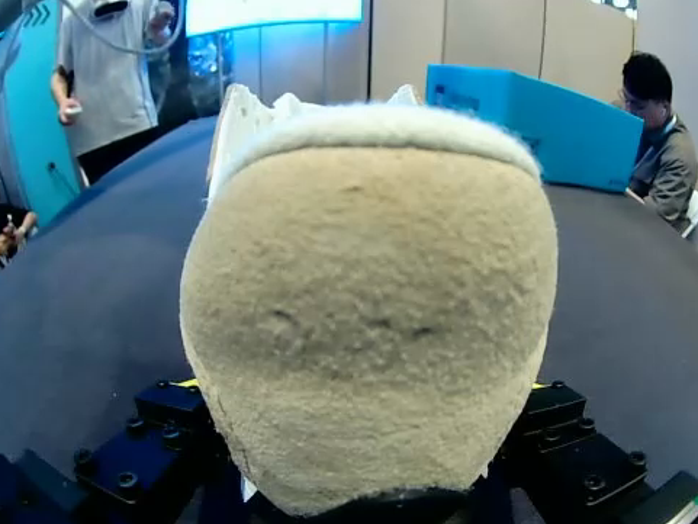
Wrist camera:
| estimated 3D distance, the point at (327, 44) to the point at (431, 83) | 138.2 cm. |
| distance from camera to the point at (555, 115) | 29.6 cm. |
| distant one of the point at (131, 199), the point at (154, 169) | The point at (154, 169). |
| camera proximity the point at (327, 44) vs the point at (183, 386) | The point at (183, 386). |
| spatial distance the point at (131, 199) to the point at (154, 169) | 12.3 cm. |
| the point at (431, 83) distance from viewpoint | 54.4 cm. |
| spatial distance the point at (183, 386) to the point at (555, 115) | 44.5 cm. |
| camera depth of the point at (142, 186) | 34.9 cm. |
